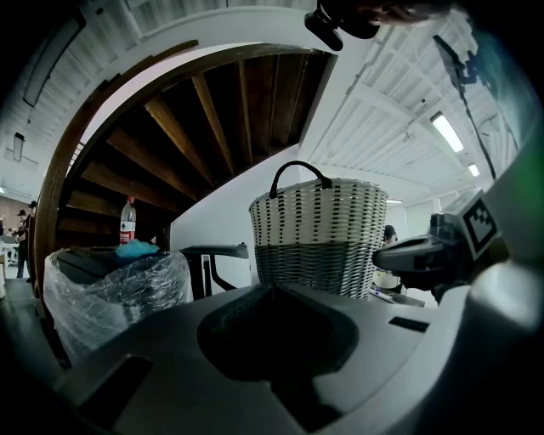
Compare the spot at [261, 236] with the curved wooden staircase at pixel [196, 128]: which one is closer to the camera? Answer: spot at [261, 236]
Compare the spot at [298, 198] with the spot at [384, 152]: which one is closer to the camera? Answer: spot at [298, 198]
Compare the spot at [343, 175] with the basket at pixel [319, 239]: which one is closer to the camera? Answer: basket at pixel [319, 239]
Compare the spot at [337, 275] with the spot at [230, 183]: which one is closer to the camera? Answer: spot at [337, 275]
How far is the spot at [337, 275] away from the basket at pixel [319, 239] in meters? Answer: 0.095
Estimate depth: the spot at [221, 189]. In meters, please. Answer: 1.594
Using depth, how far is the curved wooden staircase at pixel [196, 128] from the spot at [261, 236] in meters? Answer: 1.008
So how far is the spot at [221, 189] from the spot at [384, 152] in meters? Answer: 2.985
